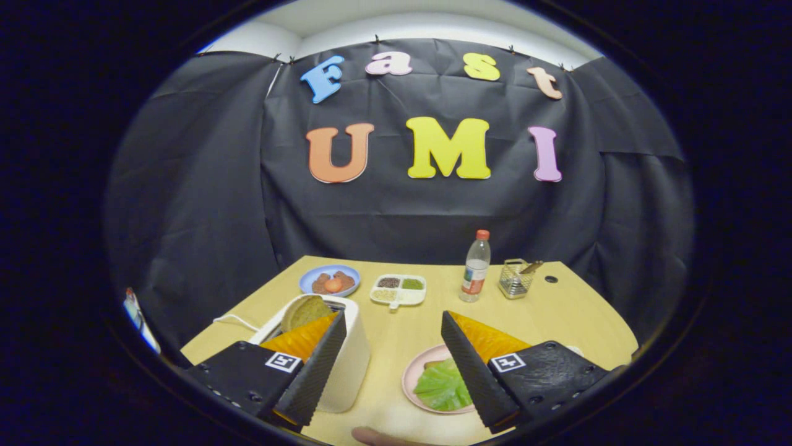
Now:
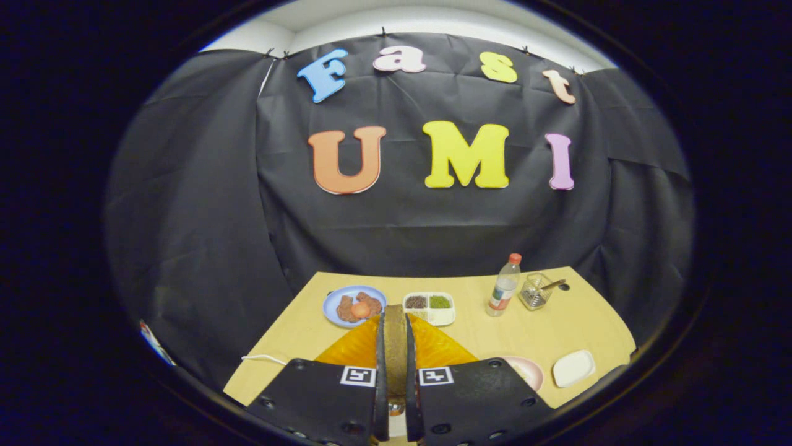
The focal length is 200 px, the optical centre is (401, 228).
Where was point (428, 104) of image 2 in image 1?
[412, 102]
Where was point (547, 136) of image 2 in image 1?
[530, 129]
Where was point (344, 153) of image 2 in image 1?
[336, 146]
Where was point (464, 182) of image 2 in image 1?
[445, 173]
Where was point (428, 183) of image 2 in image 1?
[411, 174]
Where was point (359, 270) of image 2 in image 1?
[344, 254]
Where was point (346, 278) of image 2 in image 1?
[330, 260]
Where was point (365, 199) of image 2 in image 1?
[352, 188]
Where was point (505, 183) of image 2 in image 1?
[486, 174]
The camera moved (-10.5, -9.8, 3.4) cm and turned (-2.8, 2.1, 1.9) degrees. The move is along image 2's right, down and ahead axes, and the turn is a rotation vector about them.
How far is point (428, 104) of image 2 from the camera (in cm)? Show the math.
Same point in image 1: (412, 102)
Lens distortion: too large to triangulate
Depth by eye ≈ 65.5 cm
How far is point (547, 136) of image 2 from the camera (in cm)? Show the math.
Same point in image 1: (530, 129)
Lens distortion: too large to triangulate
Depth by eye ≈ 63.1 cm
